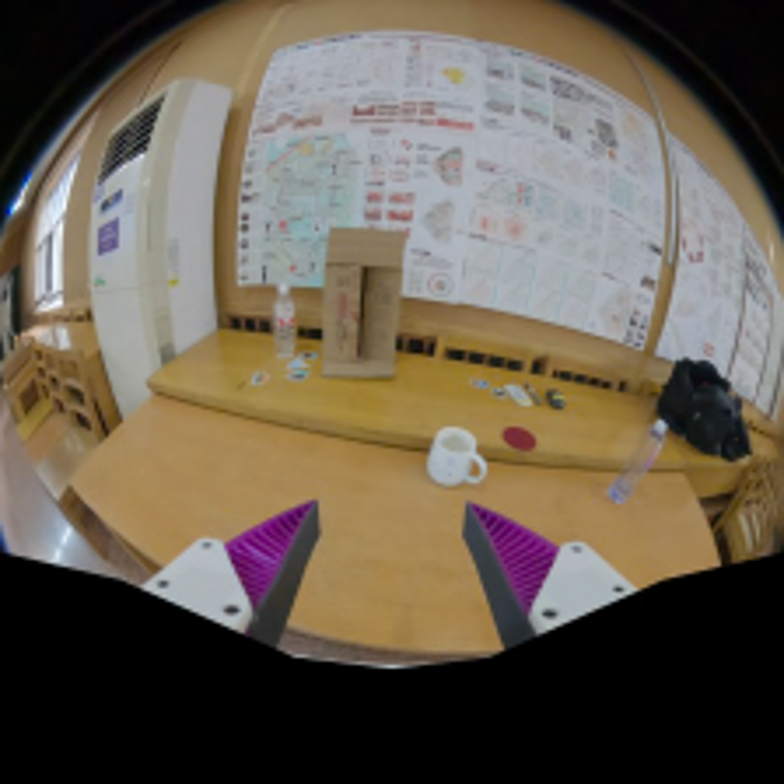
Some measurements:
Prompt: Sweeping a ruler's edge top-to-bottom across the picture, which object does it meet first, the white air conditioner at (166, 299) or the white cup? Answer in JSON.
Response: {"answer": "the white air conditioner"}

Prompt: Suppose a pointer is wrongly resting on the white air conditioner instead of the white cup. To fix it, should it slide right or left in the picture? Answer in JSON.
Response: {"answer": "right"}

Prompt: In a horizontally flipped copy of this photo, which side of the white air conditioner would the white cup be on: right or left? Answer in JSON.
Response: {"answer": "left"}

